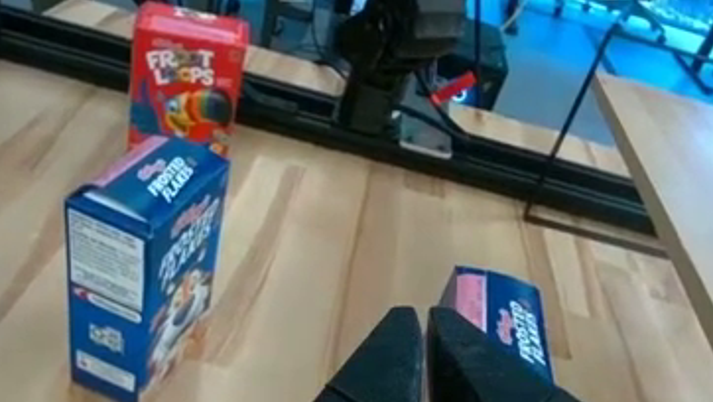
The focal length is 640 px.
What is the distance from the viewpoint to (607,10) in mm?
3719

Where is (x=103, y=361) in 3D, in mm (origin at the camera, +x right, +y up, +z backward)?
(-124, -79, -314)

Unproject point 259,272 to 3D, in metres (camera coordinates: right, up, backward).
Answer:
(-0.066, -0.049, -0.438)

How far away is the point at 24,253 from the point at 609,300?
426 millimetres

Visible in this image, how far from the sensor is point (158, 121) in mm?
471

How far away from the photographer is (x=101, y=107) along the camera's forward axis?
22.27 inches

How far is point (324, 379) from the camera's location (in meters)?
0.373

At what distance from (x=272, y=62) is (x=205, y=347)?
0.417 m

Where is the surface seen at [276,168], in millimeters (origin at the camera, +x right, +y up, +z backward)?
(-68, 27, -552)

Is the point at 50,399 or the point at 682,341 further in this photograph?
the point at 682,341

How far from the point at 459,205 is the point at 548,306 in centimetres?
13.0

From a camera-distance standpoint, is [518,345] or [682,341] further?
[682,341]

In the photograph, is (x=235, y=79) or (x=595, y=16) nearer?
(x=235, y=79)

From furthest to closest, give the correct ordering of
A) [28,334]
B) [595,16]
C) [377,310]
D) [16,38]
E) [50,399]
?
1. [595,16]
2. [16,38]
3. [377,310]
4. [28,334]
5. [50,399]

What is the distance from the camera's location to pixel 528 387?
0.242 feet

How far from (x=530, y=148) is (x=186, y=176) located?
473mm

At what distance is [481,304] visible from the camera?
26.8 cm

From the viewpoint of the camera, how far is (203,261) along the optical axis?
1.100 ft

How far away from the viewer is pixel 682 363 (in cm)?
46.1

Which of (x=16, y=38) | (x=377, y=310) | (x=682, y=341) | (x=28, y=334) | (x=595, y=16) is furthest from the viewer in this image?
(x=595, y=16)

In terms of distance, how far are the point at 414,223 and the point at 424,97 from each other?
0.594 feet

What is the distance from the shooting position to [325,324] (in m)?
0.411

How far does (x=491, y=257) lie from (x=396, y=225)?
0.081 metres
